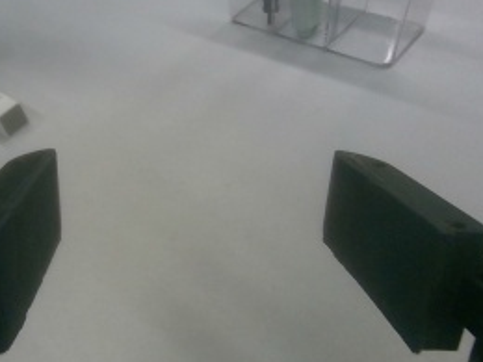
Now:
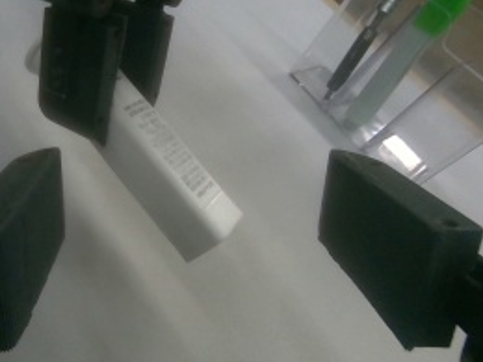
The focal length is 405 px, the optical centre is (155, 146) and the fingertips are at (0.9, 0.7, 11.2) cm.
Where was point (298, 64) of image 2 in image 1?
[232, 3]
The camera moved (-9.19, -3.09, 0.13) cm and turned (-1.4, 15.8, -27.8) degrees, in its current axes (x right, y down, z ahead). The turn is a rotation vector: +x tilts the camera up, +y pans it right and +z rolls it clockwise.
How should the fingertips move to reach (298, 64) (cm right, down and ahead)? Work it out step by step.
Same point in image 1: (232, 3)
Lens distortion: small
With the camera's turn undone = (232, 3) rotated by (1.4, -15.8, 27.8) degrees = (182, 22)
Parallax in x = 182 − 298 = -116 px
Pixels from centre = 182 − 155 = 27 px
Depth = (focal length × move right − pixels from centre × move ahead) / parallax = (405 × (-9.19) − 27 × 0.13) / (-116) = (-3721.95 − 3.51) / (-116) = -3725.46 / (-116) = 32.1 cm
Right of the camera = (x − centre x) × depth / focal length = (298 − 155) × 32.1 / 405 = 11.3 cm
Down from the camera = (y − centre y) × depth / focal length = (64 − 146) × 32.1 / 405 = -6.5 cm
From the fingertips = (right, down, depth) − fingertips = (11.3, -6.5, 32.1) − (0.9, 0.7, 11.2) = (10.4, -7.2, 20.9) cm
Would the fingertips close on that exact spot? no
